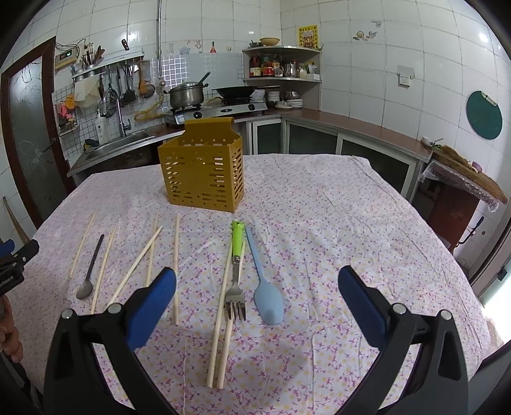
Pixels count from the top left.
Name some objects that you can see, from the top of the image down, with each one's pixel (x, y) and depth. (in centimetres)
1. yellow bowl: [268, 41]; 128.6 cm
2. black frying pan: [235, 92]; 129.4 cm
3. silver cooking pot: [185, 94]; 108.4 cm
4. gas stove: [179, 117]; 103.9 cm
5. white soap bottle: [101, 124]; 102.9 cm
6. metal faucet: [123, 128]; 111.1 cm
7. yellow plastic basket: [202, 167]; 33.7 cm
8. blue spatula: [268, 299]; 22.0 cm
9. fork with green handle: [235, 300]; 22.4 cm
10. wooden chopstick: [213, 357]; 16.2 cm
11. wooden chopstick: [223, 367]; 15.2 cm

